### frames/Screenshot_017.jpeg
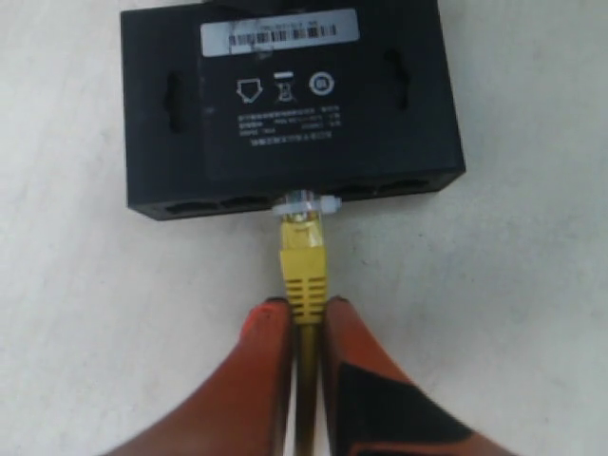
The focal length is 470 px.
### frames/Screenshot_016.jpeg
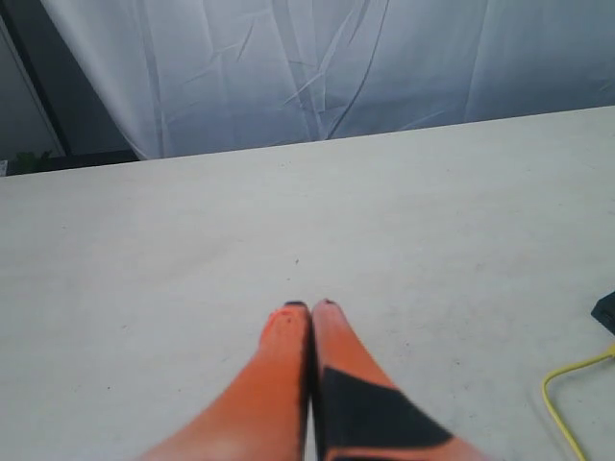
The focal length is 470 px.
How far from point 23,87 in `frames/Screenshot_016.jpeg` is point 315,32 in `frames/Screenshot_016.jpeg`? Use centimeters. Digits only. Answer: 66.4
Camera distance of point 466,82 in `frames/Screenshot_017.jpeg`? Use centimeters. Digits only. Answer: 14.1
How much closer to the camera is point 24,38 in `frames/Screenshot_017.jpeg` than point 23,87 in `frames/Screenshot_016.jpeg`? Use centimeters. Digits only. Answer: 83.8
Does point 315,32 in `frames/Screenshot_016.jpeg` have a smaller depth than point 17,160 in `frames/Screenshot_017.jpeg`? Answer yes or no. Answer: No
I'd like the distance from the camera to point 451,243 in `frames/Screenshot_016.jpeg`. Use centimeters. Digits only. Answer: 54.9
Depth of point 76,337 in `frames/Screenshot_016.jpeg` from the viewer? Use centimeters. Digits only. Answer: 46.5
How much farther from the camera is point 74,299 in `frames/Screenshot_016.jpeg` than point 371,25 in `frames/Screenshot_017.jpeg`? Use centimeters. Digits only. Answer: 38.3
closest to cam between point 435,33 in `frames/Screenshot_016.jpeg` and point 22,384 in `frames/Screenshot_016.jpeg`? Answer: point 22,384 in `frames/Screenshot_016.jpeg`
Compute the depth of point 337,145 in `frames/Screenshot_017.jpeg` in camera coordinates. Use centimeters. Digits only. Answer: 11.1
